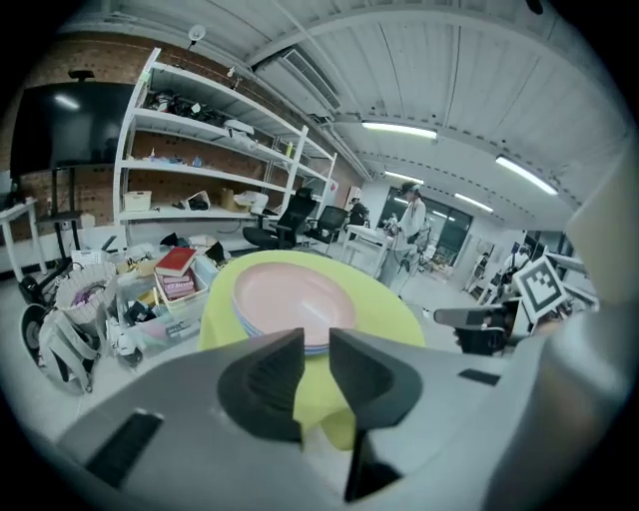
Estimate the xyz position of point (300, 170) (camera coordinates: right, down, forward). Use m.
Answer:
(-0.302, -1.496, 2.396)

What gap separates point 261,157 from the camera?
2003 mm

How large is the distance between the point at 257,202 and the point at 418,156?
387.1 centimetres

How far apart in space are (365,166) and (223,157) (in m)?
4.72

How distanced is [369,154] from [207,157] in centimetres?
433.2

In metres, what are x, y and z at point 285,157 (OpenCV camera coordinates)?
(-0.431, -1.322, 1.774)

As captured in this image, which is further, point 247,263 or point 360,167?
point 360,167

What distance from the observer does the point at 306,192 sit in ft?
5.75

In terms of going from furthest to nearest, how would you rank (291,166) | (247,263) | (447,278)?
1. (447,278)
2. (291,166)
3. (247,263)

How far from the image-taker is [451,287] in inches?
137.27

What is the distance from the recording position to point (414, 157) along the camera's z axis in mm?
3044

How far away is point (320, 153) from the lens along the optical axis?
2.41m

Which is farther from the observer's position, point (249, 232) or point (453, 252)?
point (453, 252)

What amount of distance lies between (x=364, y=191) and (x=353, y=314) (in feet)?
20.61

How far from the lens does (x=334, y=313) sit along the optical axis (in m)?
0.32

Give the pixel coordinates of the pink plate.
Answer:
(291, 298)

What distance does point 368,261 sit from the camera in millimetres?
3402

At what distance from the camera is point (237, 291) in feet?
0.88
